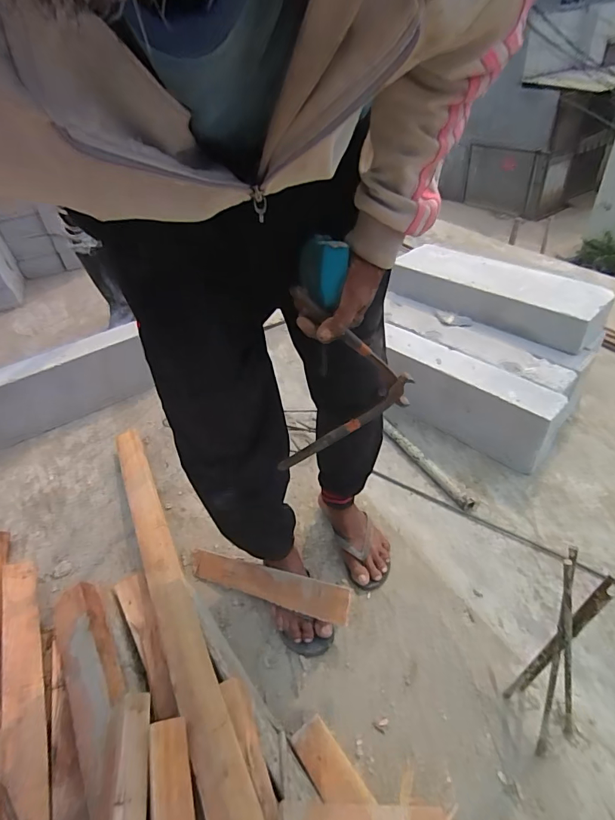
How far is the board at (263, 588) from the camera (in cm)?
84.9
